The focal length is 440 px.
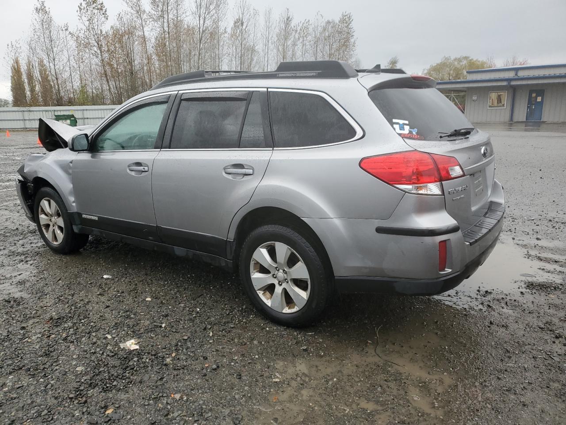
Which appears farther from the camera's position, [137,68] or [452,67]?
[452,67]

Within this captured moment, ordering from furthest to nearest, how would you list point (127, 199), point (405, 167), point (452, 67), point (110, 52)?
point (452, 67) > point (110, 52) > point (127, 199) > point (405, 167)

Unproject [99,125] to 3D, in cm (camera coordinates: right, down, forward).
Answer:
(-186, -88, 451)

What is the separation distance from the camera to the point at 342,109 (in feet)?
9.92

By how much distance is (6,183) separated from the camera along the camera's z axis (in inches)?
396

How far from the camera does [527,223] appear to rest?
607cm

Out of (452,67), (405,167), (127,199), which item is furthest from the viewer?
(452,67)

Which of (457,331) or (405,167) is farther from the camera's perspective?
(457,331)

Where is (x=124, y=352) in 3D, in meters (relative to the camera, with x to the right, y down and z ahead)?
(-1.08, 0.96, 3.05)

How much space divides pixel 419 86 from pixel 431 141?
759 mm

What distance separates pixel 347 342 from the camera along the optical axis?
3186 mm

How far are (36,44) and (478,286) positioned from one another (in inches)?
1945

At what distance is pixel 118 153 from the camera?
4.27 metres

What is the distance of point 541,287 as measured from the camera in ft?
13.4

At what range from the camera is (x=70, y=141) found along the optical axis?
446 cm

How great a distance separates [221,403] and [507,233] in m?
4.51

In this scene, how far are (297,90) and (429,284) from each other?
1.64 m

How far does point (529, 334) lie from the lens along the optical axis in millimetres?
3248

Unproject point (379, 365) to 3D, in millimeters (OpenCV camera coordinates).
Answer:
(632, 1000, 2908)

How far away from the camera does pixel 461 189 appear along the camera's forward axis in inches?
114

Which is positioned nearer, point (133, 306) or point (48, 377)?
point (48, 377)

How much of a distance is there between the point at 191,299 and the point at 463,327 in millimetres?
2228

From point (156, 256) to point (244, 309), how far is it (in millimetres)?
1725
